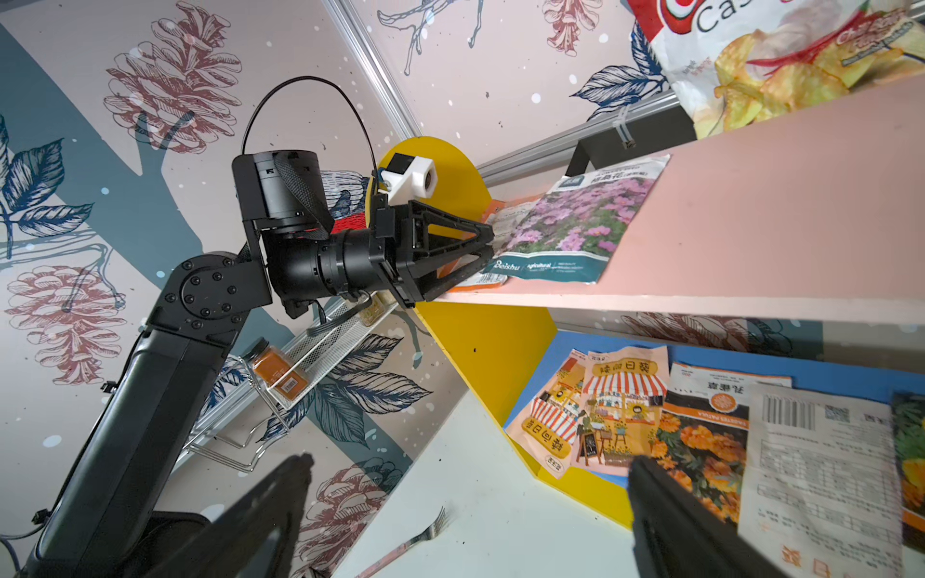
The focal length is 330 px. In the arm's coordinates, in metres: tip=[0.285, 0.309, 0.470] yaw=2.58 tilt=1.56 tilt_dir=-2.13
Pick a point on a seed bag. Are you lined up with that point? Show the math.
Seed bag: pixel (576, 225)
Going straight down, the gripper lands at: (537, 567)
Offset right in the image ≈ 0.086 m
Offset up in the image ≈ 0.211 m
Image right, in the arm's axes = (cos(yaw), sin(yaw)) = (cos(2.58), sin(2.58)) = (-0.846, 0.533)
Image up, in the arm's axes = (-sin(yaw), cos(yaw)) = (-0.533, -0.846)
Move = offset right × image right + offset up × image up = 0.086 × (-0.846, 0.533) + 0.211 × (-0.533, -0.846) = (-0.185, -0.133) m
Target = tip + move = (0.285, 0.309) + (-0.185, -0.133) = (0.100, 0.176) m
Distance to move = √((-0.185)² + (-0.133)²) = 0.228 m
Lined up (within 0.02 m)? 0.228 ≥ 0.02, so no
